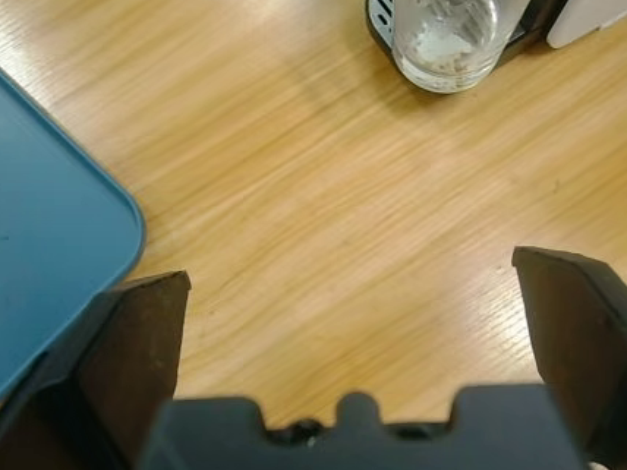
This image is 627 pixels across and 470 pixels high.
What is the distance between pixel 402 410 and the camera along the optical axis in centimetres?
23.8

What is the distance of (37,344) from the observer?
0.266 metres

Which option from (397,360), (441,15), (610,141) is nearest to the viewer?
(441,15)

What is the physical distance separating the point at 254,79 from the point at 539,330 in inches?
10.08

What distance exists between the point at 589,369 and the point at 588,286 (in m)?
0.017

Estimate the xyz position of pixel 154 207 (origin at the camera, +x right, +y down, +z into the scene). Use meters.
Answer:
(-0.099, -0.016, 0.286)

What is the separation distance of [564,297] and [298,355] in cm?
18.2

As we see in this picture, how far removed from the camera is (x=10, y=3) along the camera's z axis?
336mm

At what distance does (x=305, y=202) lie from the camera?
27.9 cm

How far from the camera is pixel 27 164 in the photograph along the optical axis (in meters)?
0.298

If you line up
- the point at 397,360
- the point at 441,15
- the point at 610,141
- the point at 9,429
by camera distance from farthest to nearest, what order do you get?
the point at 610,141 > the point at 397,360 > the point at 441,15 > the point at 9,429

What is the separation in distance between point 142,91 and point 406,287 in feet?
0.697

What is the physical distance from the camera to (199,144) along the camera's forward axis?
296mm

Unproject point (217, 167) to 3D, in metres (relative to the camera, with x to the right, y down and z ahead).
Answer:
(-0.060, -0.041, 0.290)

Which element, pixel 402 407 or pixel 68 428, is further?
pixel 402 407

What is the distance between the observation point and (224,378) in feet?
0.824

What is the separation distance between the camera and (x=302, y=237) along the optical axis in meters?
0.273

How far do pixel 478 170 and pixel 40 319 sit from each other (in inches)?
11.17

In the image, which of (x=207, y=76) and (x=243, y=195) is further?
(x=207, y=76)

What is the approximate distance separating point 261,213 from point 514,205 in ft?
0.518

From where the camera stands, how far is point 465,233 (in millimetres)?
266

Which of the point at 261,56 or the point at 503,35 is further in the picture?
the point at 261,56

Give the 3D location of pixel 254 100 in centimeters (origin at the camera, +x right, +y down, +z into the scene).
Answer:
(-3.7, -8.5, 30.2)
